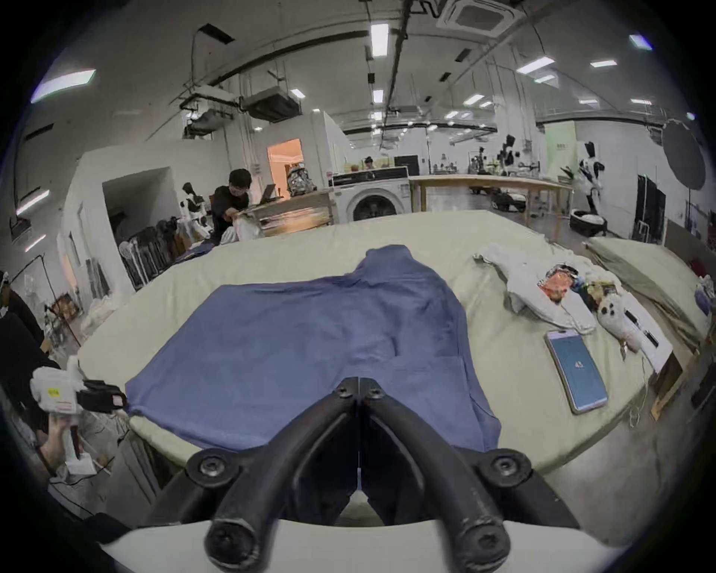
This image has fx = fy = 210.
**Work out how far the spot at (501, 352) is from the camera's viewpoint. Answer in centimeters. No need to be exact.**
26 cm

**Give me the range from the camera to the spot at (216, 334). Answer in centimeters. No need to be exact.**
41 cm

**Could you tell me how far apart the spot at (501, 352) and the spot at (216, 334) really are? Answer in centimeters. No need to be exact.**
56 cm

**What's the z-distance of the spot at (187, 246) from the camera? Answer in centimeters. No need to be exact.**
396 cm

